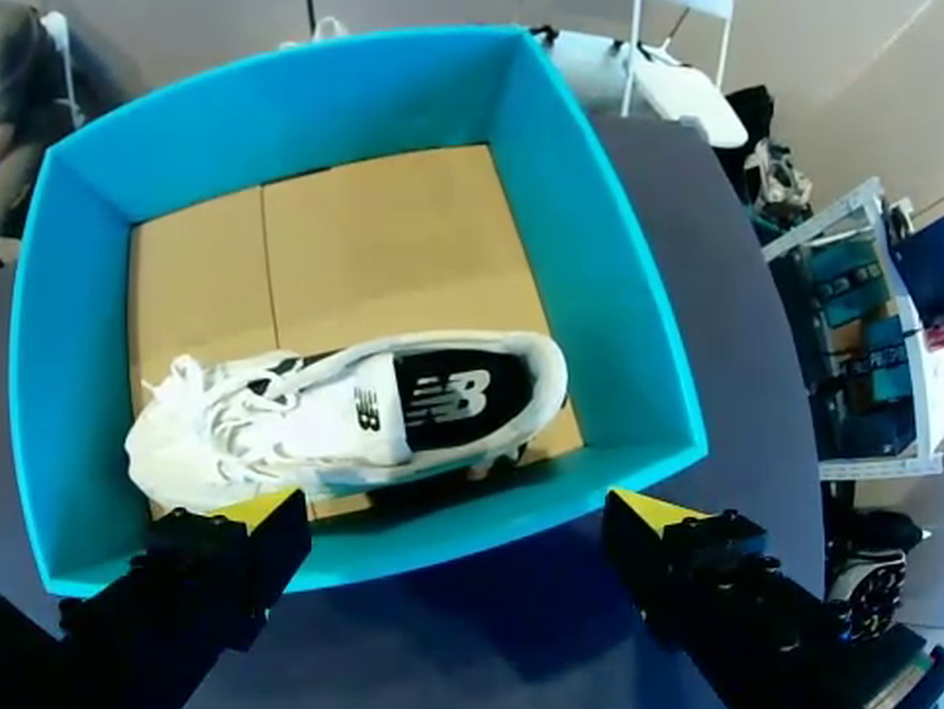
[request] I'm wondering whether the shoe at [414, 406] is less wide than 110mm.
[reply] Yes
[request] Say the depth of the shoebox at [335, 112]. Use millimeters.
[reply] 267
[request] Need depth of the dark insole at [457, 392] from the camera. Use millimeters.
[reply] 258
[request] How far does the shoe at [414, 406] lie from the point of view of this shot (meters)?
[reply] 0.255
